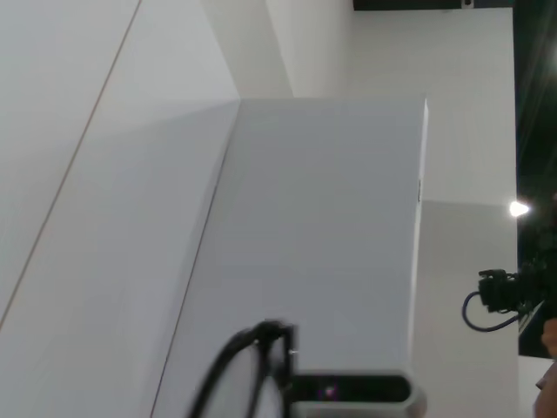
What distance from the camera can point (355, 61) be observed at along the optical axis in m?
2.399

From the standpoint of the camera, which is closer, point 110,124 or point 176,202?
point 110,124

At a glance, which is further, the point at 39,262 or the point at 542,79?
the point at 542,79

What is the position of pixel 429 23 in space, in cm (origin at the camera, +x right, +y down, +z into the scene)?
(71.2, -85.7, 243.2)

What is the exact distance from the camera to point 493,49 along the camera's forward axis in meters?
2.270

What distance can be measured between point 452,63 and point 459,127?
14.19 inches

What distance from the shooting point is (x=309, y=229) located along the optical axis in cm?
85.8

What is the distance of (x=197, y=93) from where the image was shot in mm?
873

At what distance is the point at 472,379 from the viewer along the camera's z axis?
60.93 inches

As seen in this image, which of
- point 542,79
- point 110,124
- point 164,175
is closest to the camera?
point 110,124

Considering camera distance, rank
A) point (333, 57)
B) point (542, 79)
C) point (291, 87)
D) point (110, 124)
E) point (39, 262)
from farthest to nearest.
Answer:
point (542, 79), point (333, 57), point (291, 87), point (110, 124), point (39, 262)

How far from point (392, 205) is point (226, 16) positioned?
0.546 m

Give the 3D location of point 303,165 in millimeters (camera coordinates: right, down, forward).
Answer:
(54, -80, 931)

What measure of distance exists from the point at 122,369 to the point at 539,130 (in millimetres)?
3963

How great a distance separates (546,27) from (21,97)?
3.697 m

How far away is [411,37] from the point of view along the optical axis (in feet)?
7.898

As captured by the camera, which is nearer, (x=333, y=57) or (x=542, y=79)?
(x=333, y=57)

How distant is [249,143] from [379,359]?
1.499 ft

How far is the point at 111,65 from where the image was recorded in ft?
2.140

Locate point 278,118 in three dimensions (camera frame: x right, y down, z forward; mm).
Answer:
(10, -175, 1002)

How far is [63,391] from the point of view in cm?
59.8

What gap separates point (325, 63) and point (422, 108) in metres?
1.107

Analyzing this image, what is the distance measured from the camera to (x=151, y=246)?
74.9 centimetres
